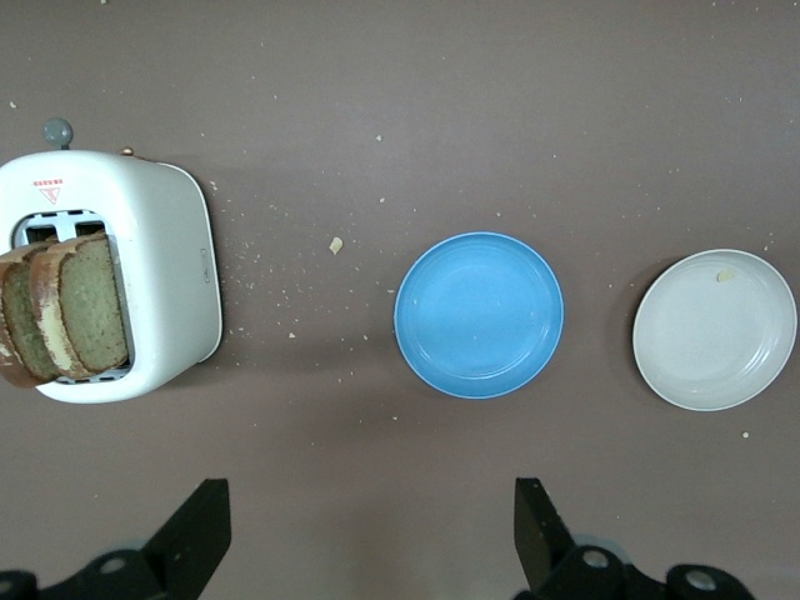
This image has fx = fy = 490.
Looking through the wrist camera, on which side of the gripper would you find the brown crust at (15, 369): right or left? Left
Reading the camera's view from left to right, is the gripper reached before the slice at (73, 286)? No
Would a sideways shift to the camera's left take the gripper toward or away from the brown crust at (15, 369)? Toward
